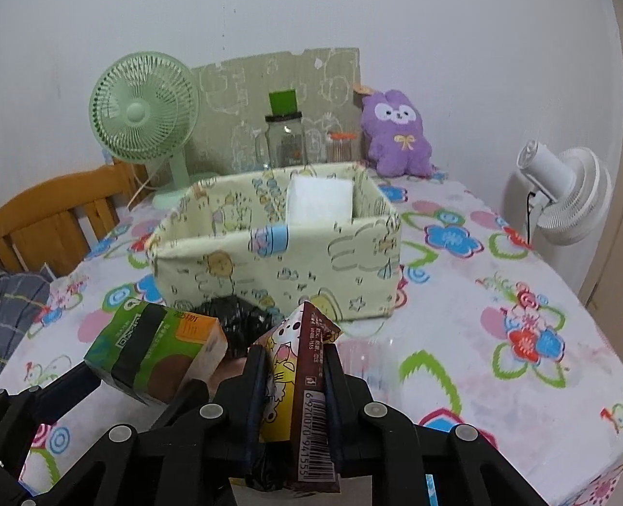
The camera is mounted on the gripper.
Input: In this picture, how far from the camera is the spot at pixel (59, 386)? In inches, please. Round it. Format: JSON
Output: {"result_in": 4}
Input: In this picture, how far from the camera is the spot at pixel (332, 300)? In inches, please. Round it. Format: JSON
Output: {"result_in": 9}
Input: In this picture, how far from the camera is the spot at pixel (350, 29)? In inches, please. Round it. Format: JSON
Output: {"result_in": 21}
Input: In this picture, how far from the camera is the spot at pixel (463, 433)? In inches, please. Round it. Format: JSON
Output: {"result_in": 2}
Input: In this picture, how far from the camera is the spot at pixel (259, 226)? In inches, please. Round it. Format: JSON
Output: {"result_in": 14}
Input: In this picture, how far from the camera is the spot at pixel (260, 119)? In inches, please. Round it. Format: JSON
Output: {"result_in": 25}
